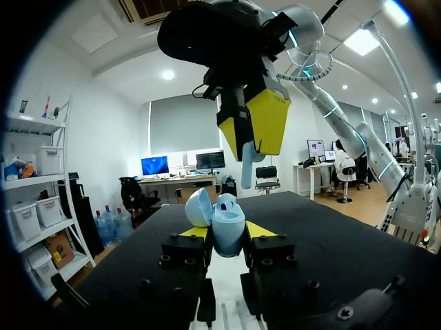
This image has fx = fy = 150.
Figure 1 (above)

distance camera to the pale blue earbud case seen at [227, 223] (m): 0.09
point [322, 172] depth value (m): 2.83
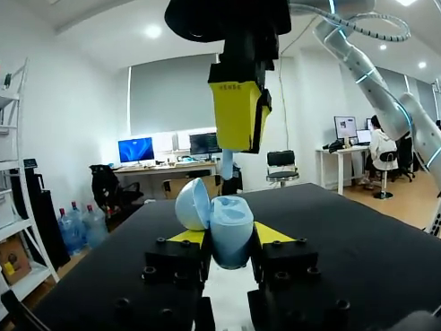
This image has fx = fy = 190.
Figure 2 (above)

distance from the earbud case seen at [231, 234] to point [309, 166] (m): 2.95
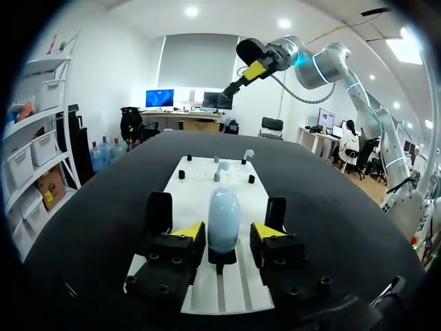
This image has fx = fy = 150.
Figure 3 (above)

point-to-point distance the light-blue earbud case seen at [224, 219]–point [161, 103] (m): 2.82
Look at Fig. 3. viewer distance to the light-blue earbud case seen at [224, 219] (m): 0.09
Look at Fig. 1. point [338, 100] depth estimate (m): 2.86
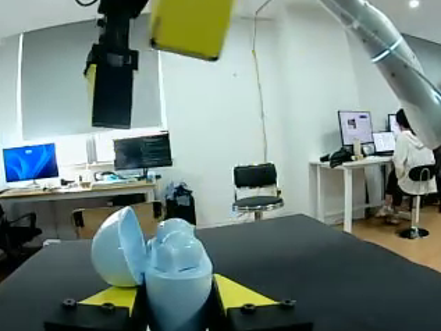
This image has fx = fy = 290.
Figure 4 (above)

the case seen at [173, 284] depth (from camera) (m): 0.09
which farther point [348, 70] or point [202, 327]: point [348, 70]
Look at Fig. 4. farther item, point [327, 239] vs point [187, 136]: point [187, 136]
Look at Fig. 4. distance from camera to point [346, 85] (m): 2.94
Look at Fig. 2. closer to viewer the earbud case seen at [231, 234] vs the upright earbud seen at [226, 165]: earbud case
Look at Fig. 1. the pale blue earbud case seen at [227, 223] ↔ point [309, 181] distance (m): 3.05
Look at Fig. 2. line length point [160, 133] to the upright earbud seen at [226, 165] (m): 2.90
